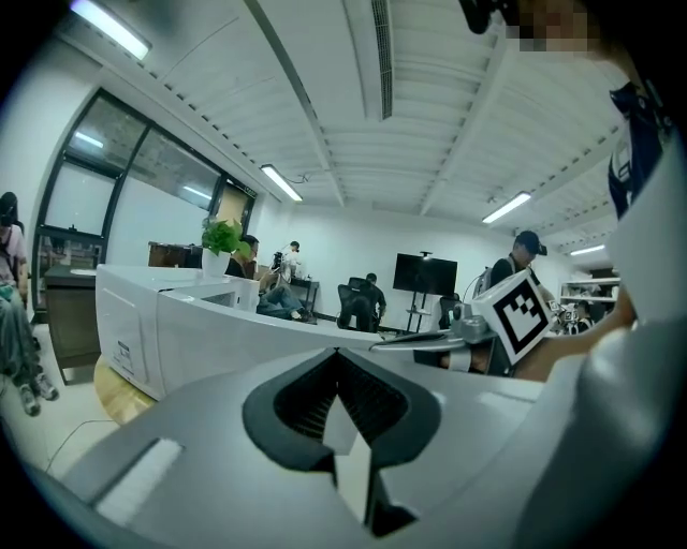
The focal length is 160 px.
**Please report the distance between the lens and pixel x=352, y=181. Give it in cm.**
Approximately 298.3 cm

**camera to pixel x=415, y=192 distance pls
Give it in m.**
Approximately 2.924 m

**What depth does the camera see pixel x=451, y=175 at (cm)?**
Approximately 195.7 cm

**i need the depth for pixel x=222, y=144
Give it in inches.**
Approximately 74.3 in

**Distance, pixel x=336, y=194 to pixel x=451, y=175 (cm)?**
Approximately 215.8 cm

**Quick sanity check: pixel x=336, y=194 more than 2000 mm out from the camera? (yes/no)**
Yes

